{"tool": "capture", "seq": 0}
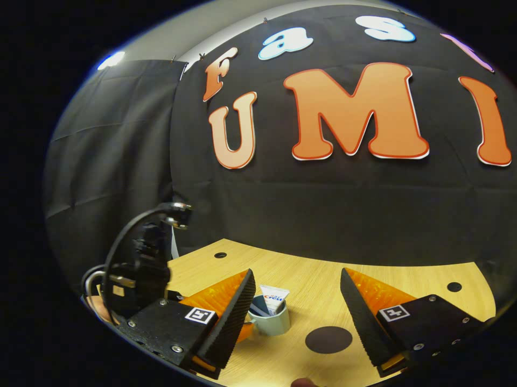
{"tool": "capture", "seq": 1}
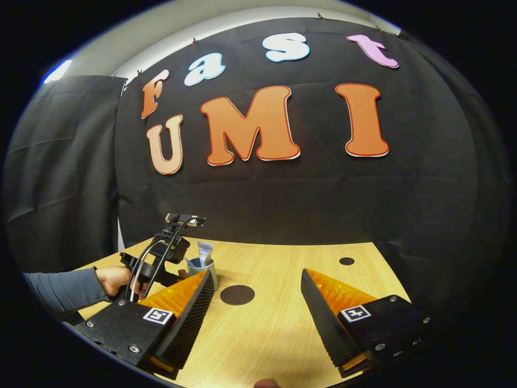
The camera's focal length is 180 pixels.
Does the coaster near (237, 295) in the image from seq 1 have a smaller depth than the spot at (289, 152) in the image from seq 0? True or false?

True

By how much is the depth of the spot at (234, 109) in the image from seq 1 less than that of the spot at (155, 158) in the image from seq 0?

20.2 cm

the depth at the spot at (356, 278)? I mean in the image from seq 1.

36.0 cm

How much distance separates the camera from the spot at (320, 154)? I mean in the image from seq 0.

40.3 cm

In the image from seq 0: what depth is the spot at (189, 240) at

84.1 cm

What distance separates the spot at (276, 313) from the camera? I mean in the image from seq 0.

22.8 cm

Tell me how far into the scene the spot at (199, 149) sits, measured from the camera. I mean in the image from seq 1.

64.1 cm

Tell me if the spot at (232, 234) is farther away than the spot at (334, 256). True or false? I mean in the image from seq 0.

True

